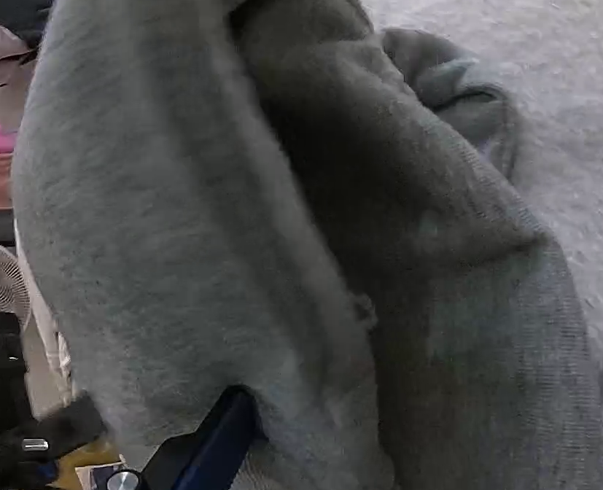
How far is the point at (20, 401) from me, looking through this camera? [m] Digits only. 0.228
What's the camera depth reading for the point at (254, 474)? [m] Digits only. 0.113
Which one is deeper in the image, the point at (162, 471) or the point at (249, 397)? point at (249, 397)
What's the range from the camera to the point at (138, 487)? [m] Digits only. 0.077
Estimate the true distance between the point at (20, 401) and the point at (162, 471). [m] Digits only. 0.211
